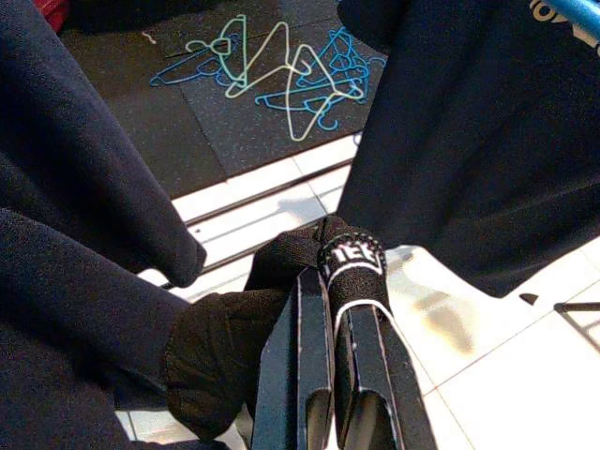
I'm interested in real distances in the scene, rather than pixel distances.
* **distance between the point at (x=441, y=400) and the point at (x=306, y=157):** 66 centimetres
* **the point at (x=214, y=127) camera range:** 105 centimetres
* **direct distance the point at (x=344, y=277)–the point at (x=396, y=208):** 58 centimetres
